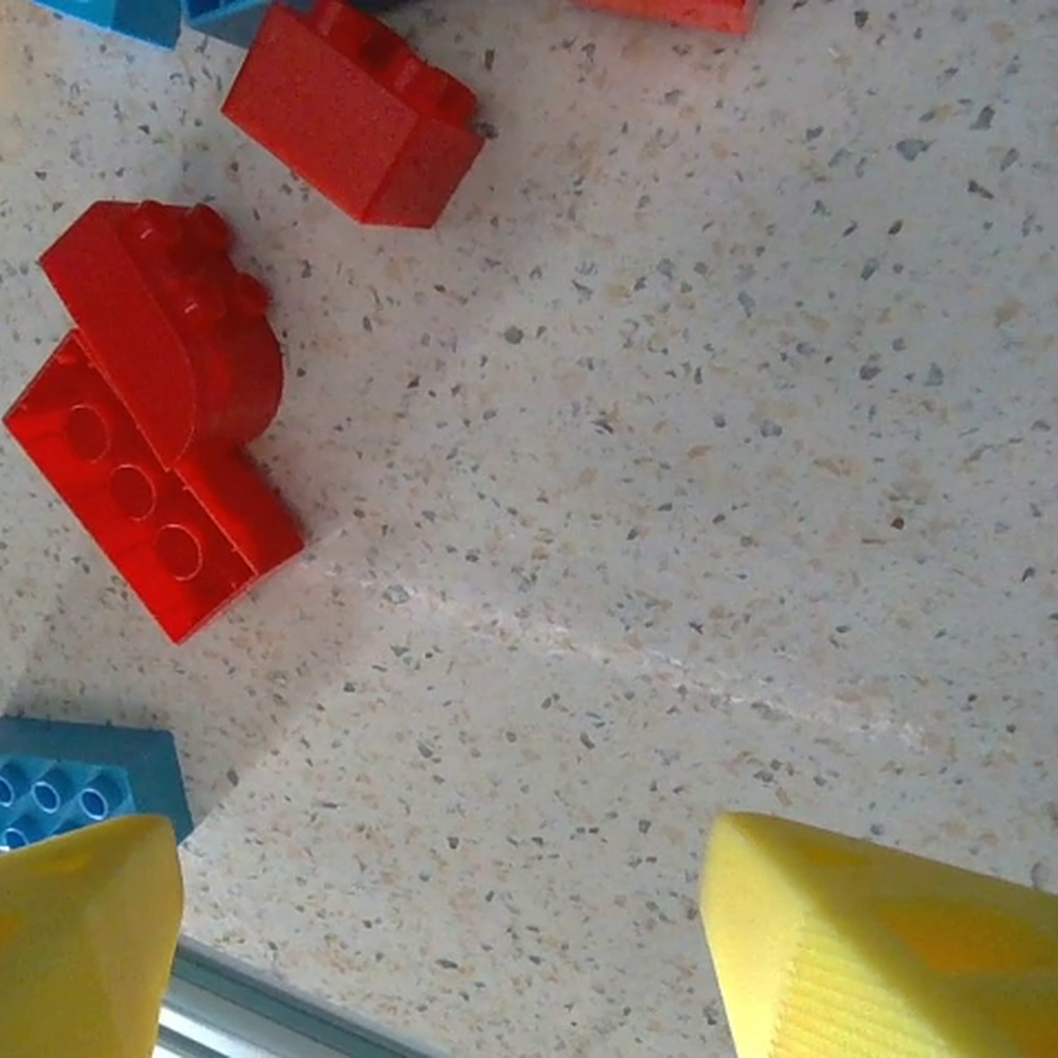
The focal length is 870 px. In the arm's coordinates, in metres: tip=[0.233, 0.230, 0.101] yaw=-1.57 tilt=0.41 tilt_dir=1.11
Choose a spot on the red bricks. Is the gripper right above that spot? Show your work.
Red bricks: pixel (155, 450)
Spot straight below the gripper: (601, 590)
Error right in the picture: about -0.081 m
Error up in the picture: about 0.030 m
Picture right, in the arm's axes = (cos(yaw), sin(yaw)) = (cos(-1.57), sin(-1.57)) = (0.001, -1.000)
Picture up, in the arm's axes = (-sin(yaw), cos(yaw)) = (1.000, 0.001)
Move = error right * picture right + error up * picture up = -0.081 * (0.001, -1.000) + 0.030 * (1.000, 0.001) = (0.030, 0.081) m
Target = tip + move = (0.233, 0.230) + (0.030, 0.081) = (0.263, 0.311) m
Distance to move = sqrt(0.030^2 + 0.081^2) = 0.086 m
Lined up (within 0.02 m)? 0.086 >= 0.02, so no
